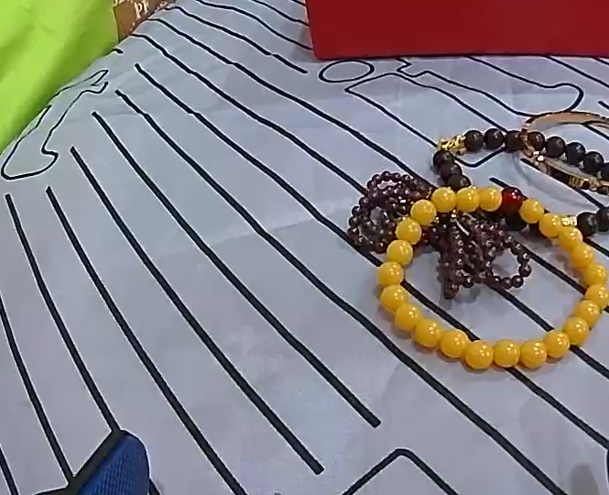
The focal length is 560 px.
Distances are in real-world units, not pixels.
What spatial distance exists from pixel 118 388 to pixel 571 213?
152 millimetres

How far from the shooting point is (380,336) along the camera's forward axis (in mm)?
150

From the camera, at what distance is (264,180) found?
205 mm

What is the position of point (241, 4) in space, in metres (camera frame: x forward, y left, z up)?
(0.338, 0.043, 0.155)

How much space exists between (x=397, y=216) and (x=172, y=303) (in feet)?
0.251

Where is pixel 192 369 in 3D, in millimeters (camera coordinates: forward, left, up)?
(153, 32, -34)

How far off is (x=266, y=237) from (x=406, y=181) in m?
0.050

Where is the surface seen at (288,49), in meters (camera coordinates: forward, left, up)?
(0.280, 0.010, 0.102)

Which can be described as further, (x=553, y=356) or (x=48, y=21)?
(x=48, y=21)

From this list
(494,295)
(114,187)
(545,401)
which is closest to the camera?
(545,401)

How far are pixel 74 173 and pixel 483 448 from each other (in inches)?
7.71

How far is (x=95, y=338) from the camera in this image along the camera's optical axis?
0.166 m

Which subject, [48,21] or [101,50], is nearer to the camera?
[48,21]

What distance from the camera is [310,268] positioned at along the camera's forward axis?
0.173 meters

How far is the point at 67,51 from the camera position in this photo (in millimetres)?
303

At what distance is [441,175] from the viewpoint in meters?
0.189

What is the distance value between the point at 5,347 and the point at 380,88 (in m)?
0.181

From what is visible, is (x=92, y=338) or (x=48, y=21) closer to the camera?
(x=92, y=338)

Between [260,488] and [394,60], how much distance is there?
0.204 meters

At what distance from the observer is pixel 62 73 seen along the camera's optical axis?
302 millimetres

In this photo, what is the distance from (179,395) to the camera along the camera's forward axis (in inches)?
5.82

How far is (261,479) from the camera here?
0.127 metres

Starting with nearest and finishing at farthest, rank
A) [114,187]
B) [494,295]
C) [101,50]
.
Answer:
[494,295], [114,187], [101,50]
